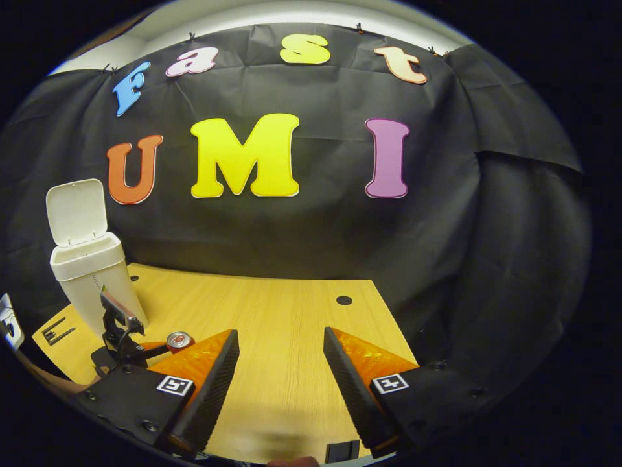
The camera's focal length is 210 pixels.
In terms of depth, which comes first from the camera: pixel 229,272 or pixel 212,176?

pixel 212,176

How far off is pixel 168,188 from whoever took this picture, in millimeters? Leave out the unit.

602

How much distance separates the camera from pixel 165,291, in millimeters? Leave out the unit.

587

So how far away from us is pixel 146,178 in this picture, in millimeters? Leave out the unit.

579

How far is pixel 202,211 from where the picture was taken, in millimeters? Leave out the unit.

642

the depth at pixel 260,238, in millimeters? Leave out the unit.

694

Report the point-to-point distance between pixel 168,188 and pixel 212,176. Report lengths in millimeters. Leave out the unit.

187

